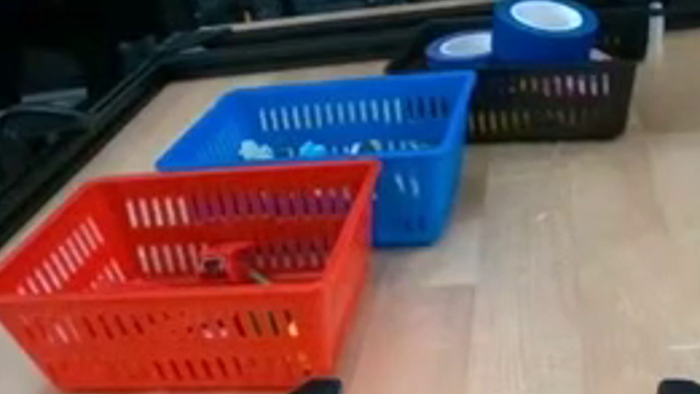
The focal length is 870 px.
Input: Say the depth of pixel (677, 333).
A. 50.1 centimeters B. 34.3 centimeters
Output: B. 34.3 centimeters
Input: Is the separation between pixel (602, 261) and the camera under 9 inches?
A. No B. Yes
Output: A. No
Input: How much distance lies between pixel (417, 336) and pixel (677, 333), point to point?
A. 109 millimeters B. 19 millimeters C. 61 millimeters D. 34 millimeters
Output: A. 109 millimeters
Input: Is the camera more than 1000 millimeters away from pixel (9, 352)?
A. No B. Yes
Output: A. No
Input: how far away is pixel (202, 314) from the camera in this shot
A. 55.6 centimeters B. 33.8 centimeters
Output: B. 33.8 centimeters
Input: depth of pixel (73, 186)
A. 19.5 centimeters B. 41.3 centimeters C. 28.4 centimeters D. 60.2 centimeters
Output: D. 60.2 centimeters
